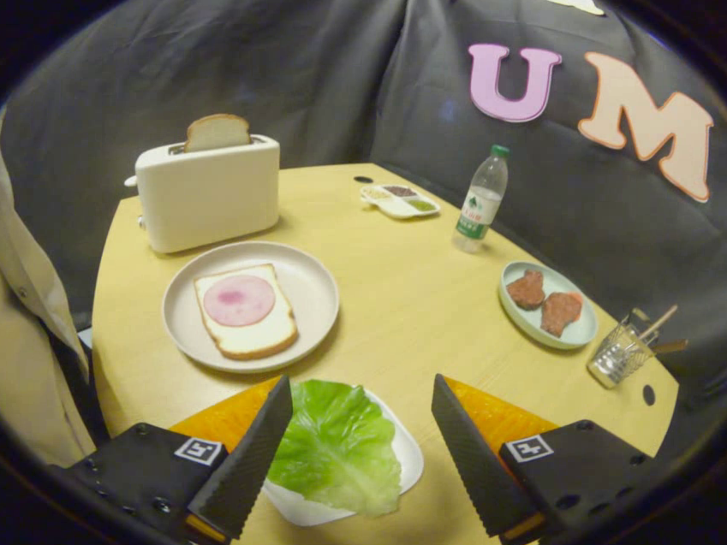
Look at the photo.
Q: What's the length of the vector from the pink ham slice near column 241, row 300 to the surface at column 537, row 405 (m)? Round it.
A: 0.37 meters
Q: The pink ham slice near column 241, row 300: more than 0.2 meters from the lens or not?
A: yes
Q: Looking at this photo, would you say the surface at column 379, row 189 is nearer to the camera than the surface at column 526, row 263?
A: no
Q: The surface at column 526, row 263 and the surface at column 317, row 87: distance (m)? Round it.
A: 0.91 meters
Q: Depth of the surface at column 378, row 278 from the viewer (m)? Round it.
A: 0.42 meters
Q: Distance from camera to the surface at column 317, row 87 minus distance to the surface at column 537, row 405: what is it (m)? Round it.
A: 0.52 meters
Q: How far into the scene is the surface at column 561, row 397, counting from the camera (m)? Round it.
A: 0.26 meters
